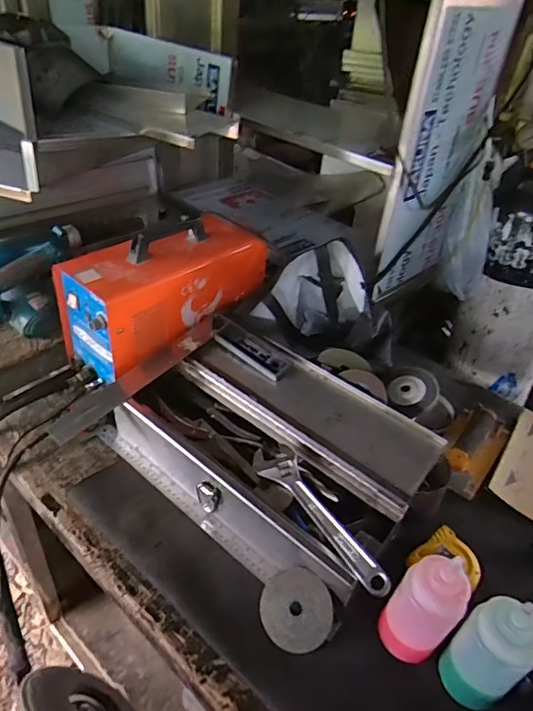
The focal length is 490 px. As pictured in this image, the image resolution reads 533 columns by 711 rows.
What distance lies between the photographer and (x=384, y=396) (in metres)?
0.763

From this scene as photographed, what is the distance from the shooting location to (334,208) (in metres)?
1.651

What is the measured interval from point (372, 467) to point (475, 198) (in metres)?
0.654

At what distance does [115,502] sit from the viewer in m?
0.738

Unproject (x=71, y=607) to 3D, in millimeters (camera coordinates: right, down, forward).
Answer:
(-497, 638, 1270)

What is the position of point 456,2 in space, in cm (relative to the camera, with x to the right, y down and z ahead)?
(27.9, -51.8, 70.0)

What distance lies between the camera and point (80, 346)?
2.916ft

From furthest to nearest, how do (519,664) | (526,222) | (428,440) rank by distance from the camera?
(526,222), (428,440), (519,664)

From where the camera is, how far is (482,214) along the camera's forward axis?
1.034 metres

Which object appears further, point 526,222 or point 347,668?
point 526,222

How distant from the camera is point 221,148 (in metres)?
1.509

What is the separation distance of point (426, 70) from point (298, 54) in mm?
1481

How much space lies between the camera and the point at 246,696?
0.571 metres

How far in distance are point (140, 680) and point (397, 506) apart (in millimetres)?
853

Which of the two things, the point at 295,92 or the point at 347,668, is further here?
the point at 295,92

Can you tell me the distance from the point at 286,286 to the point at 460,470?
444 mm

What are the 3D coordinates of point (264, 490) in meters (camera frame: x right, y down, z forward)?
(-0.003, 0.189, 0.700)

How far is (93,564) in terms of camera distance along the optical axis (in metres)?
0.672

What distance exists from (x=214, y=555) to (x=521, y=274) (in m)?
0.845

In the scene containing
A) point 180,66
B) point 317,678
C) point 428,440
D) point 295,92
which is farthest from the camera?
point 295,92

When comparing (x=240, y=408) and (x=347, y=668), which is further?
(x=240, y=408)

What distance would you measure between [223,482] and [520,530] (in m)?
0.467

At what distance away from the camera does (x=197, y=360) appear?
84.7 cm
